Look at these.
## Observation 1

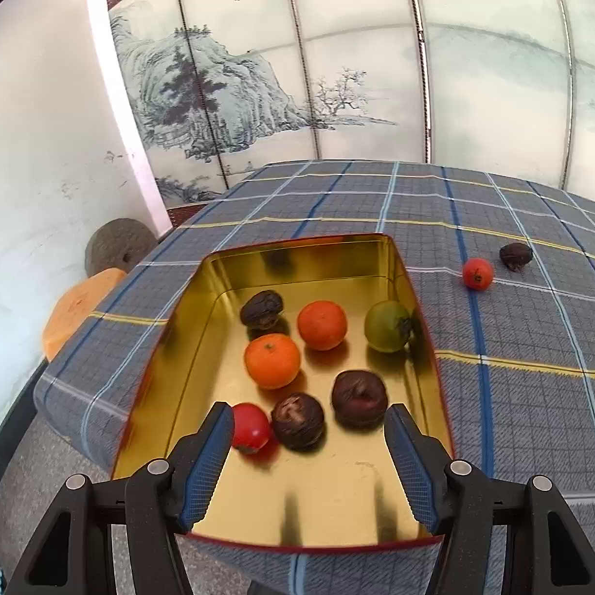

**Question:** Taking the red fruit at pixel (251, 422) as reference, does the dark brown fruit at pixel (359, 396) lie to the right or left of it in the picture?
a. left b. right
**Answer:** b

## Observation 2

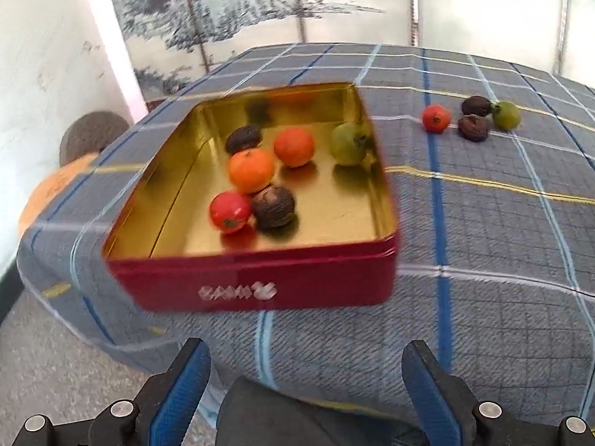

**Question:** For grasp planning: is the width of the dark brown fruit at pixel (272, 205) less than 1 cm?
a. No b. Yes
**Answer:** a

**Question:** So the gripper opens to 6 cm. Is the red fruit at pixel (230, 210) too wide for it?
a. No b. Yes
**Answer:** a

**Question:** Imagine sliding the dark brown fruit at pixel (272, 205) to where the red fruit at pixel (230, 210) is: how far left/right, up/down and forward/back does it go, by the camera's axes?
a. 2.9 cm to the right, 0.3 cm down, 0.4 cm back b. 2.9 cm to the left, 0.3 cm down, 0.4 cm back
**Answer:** b

